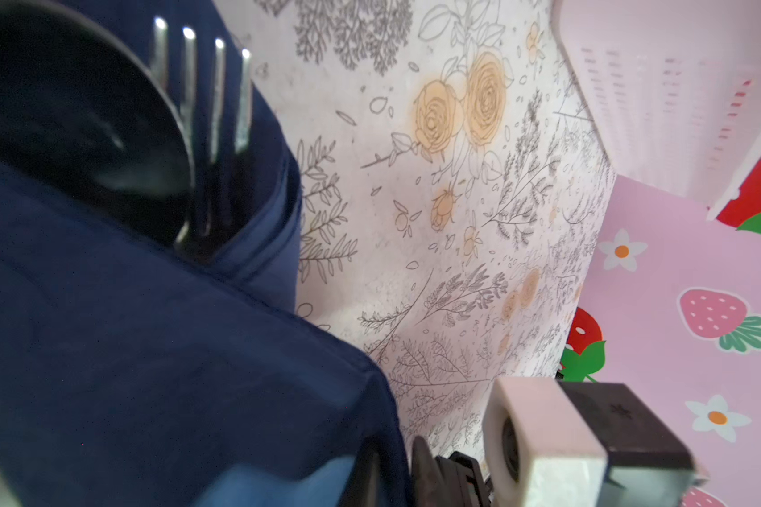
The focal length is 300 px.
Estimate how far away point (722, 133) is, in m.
0.172
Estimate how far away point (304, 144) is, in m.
0.093
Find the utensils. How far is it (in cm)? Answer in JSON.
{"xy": [217, 134], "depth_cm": 7.2}
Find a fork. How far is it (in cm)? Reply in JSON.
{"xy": [217, 93], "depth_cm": 7.0}
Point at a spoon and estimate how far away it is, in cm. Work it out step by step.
Position in the image: (86, 125)
Opposite edges: (46, 181), (117, 41)
Span in the image = √((117 − 46)² + (181 − 41)²) = 157 px
True span ≈ 2.8 cm
Distance = focal length × true span ÷ span in the image = 300 × 2.8 ÷ 157 = 5.4 cm
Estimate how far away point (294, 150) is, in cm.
9.1
